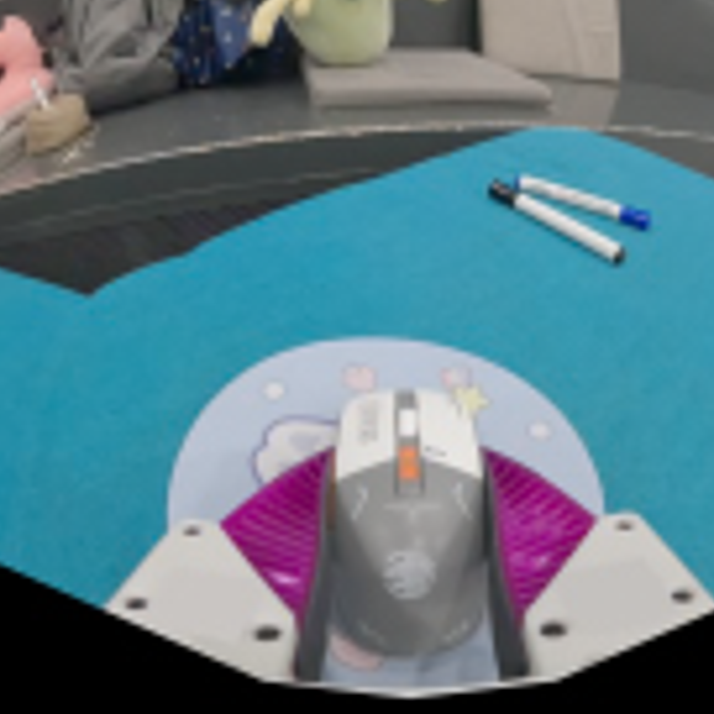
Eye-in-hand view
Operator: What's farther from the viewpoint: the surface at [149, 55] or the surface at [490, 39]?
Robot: the surface at [490, 39]
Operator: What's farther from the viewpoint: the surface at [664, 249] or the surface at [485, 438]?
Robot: the surface at [664, 249]
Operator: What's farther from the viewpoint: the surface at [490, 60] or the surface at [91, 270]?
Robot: the surface at [490, 60]
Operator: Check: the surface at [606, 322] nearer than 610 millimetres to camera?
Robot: yes
